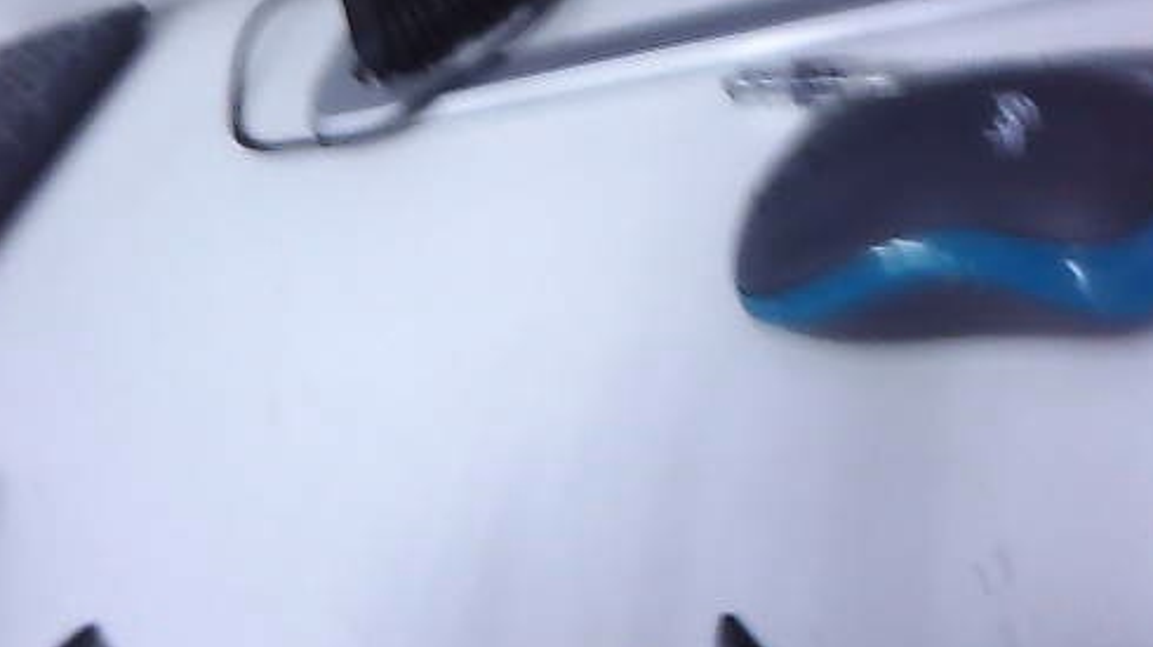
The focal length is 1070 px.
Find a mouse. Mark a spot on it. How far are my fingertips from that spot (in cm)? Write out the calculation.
Where the fingertips would meet: at (421, 631), depth ≈ 9.6 cm
Mouse: at (1038, 196), depth ≈ 19.4 cm
Ahead = object depth − fingertip depth = 19.4 − 9.6 = 9.8 cm
Right of the fingertips ≈ 10.2 cm
Down from the fingertips ≈ -4.1 cm
Distance = √(ahead² + right² + down²) = √(9.8² + 10.2² + (-4.1)²) = 14.7 cm
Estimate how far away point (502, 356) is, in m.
0.285
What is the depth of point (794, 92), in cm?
29.1
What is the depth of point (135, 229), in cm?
44.4
